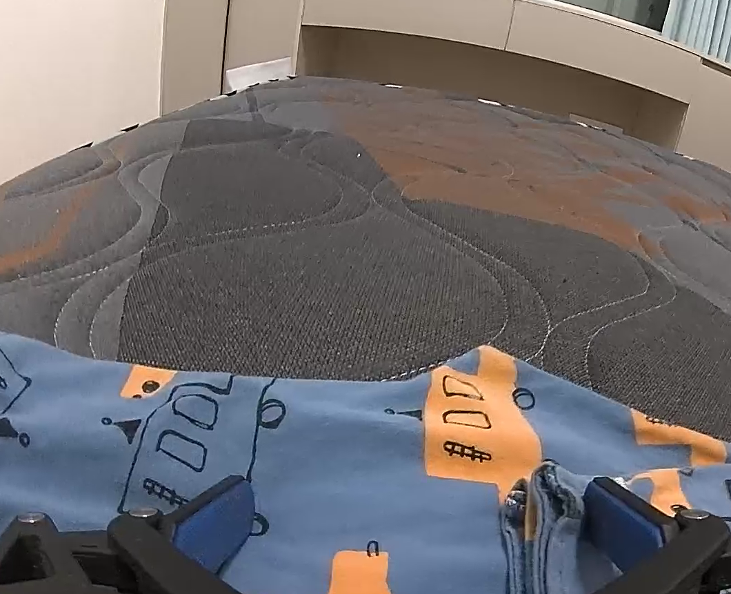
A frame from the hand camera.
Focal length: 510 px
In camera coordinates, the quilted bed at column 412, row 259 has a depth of 32.3cm.
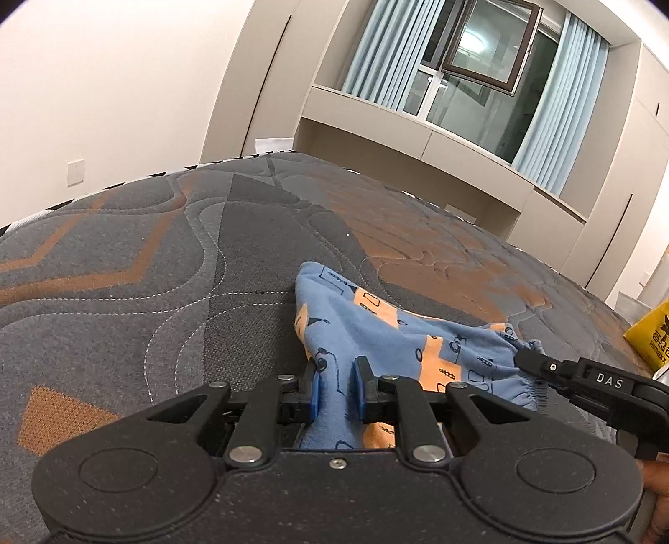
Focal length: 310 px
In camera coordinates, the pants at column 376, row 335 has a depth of 20.8cm.
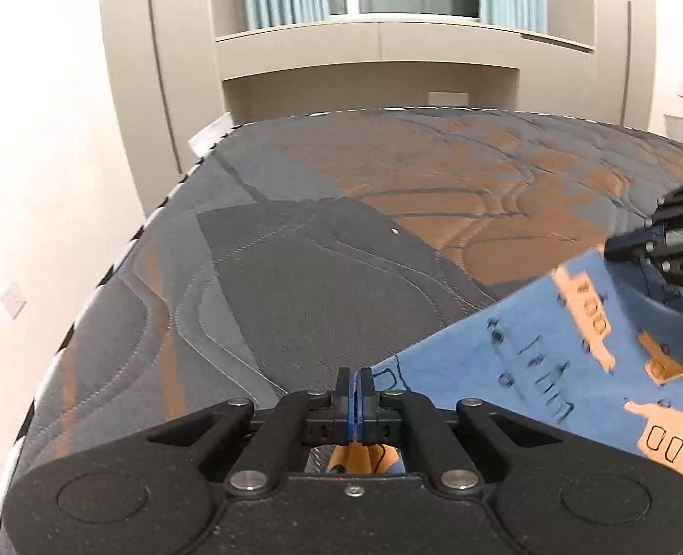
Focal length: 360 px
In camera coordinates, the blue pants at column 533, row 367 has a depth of 18.0cm.
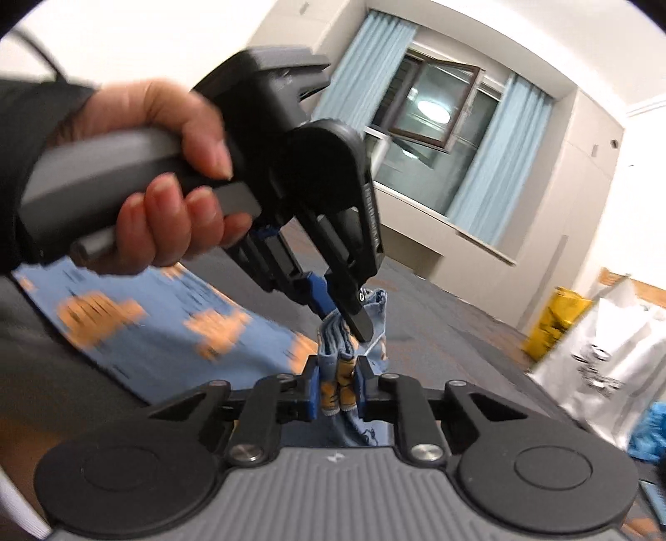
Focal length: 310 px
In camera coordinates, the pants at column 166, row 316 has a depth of 21.6cm.
